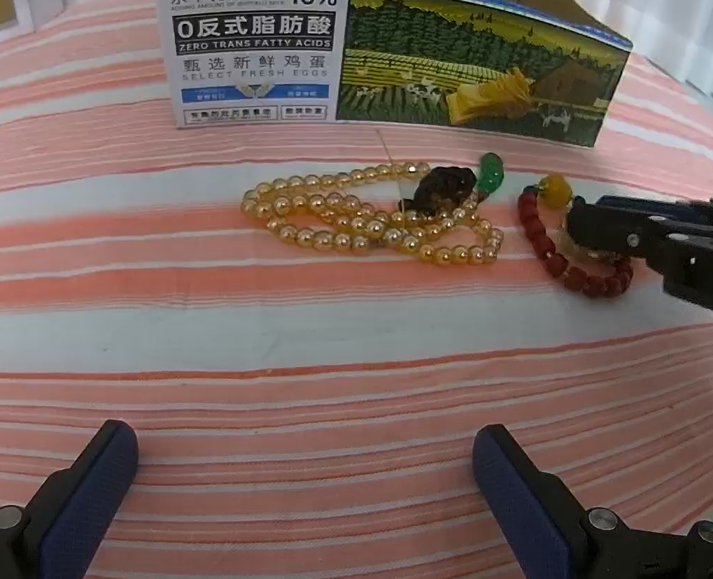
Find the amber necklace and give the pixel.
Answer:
(363, 226)

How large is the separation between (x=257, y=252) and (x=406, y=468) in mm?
93

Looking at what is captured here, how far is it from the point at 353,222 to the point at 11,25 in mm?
560

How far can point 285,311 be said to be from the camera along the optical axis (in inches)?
5.57

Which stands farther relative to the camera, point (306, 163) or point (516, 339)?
point (306, 163)

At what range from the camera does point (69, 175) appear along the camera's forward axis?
0.174 metres

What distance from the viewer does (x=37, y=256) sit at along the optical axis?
14.1 centimetres

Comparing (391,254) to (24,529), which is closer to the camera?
(24,529)

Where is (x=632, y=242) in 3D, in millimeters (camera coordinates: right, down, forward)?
(104, -18, 137)

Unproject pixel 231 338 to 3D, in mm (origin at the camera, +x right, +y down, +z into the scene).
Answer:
(-40, 15, 132)

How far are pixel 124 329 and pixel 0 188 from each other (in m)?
0.132

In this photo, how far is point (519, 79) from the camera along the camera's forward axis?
0.698 ft

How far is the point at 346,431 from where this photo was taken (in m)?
0.118

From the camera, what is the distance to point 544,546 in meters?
0.068

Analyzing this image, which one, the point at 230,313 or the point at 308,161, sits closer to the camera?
the point at 230,313

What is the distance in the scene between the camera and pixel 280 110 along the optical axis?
0.211 m

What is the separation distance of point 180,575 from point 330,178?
6.36 inches

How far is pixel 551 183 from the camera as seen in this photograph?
0.200 metres
